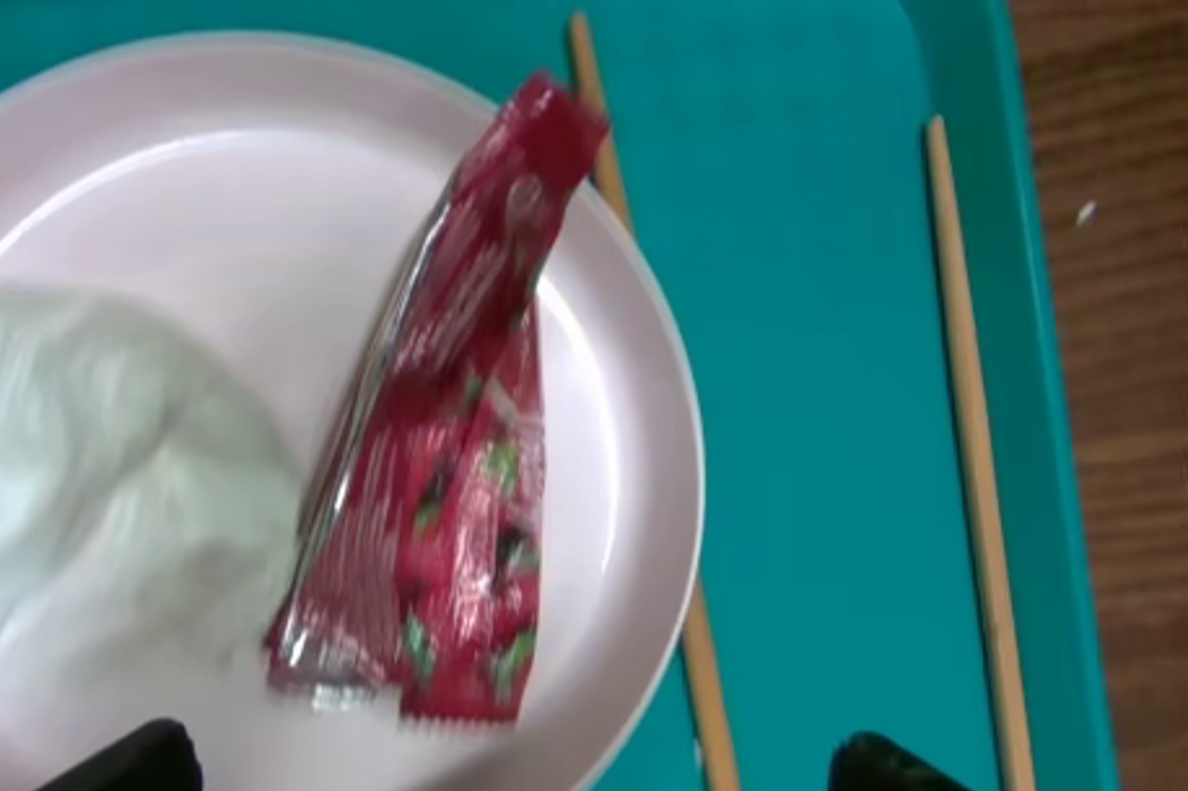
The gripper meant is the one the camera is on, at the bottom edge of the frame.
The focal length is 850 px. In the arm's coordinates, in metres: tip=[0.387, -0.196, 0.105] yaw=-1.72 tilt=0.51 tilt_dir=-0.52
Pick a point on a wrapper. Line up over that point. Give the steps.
Wrapper: pixel (408, 613)
Spot straight below the gripper: (430, 633)
Offset right in the picture ≈ -0.005 m
Offset up in the picture ≈ 0.005 m
Picture right, in the arm's axes = (cos(yaw), sin(yaw)) = (cos(-1.72), sin(-1.72)) = (-0.149, -0.989)
Picture up, in the arm's axes = (-sin(yaw), cos(yaw)) = (0.989, -0.149)
Move = offset right × picture right + offset up × picture up = -0.005 × (-0.149, -0.989) + 0.005 × (0.989, -0.149) = (0.006, 0.004) m
Target = tip + move = (0.387, -0.196) + (0.006, 0.004) = (0.393, -0.192) m
Length of the move = √(0.006² + 0.004²) = 0.007 m
Lined up before the move (within 0.02 m)? 0.007 < 0.02, so yes
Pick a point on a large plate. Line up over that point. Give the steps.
Large plate: pixel (201, 177)
Spot straight below the gripper: (430, 633)
Offset right in the picture ≈ -0.051 m
Offset up in the picture ≈ 0.099 m
Picture right, in the arm's axes = (cos(yaw), sin(yaw)) = (cos(-1.72), sin(-1.72)) = (-0.149, -0.989)
Picture up, in the arm's axes = (-sin(yaw), cos(yaw)) = (0.989, -0.149)
Move = offset right × picture right + offset up × picture up = -0.051 × (-0.149, -0.989) + 0.099 × (0.989, -0.149) = (0.106, 0.036) m
Target = tip + move = (0.387, -0.196) + (0.106, 0.036) = (0.493, -0.160) m
Length of the move = √(0.106² + 0.036²) = 0.112 m
Lined up before the move (within 0.02 m)? 0.112 ≥ 0.02, so no
